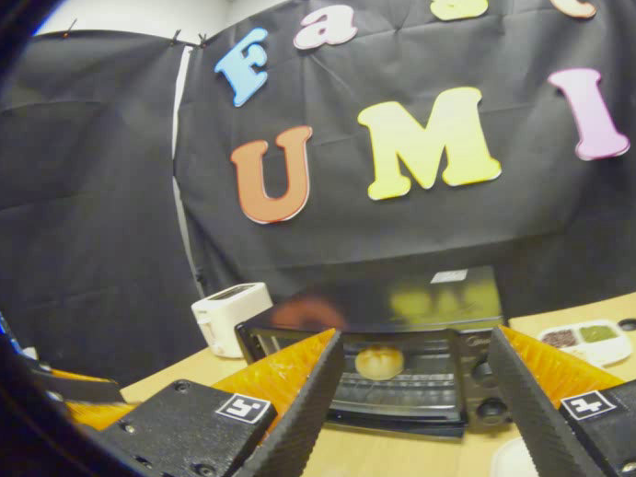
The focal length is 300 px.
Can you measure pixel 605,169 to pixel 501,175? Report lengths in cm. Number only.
29.4

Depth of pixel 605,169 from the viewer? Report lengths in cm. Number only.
44.0

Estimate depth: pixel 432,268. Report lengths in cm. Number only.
69.7

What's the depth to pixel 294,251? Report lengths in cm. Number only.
88.7

